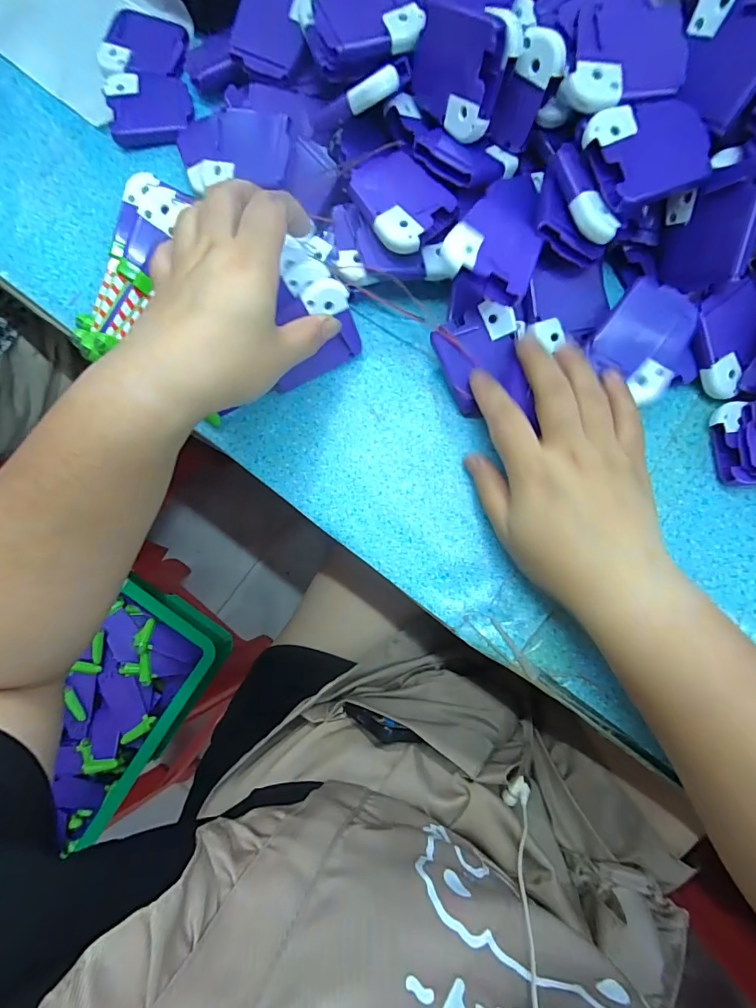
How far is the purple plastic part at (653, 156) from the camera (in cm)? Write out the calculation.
Opposite edges: (592, 172), (705, 126)
True size ≈ 6.7 cm
Apparent size = √((705 − 592)² + (172 − 126)²) = 122 px
Focal length ≈ 440 px
Distance = focal length × true size / apparent size = 440 × 6.7 / 122 = 24.2 cm
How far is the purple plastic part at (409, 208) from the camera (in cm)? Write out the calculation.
Opposite edges: (353, 169), (429, 239)
True size ≈ 6.4 cm
Apparent size = √((429 − 353)² + (239 − 169)²) = 103 px
Distance = focal length × true size / apparent size = 440 × 6.4 / 103 = 27.3 cm
